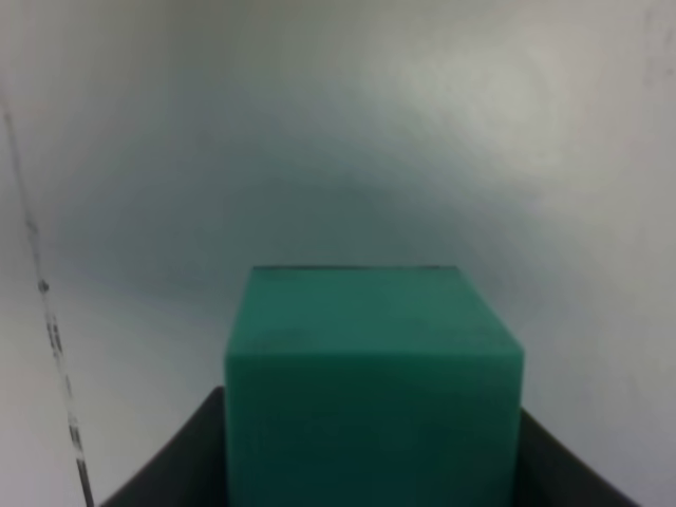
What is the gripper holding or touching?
a green block
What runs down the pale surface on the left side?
a thin dark line
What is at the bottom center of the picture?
a green block
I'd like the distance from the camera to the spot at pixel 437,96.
Approx. 16.9cm
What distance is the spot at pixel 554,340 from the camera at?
Approx. 19.0cm
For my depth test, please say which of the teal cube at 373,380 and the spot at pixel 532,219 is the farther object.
The spot at pixel 532,219
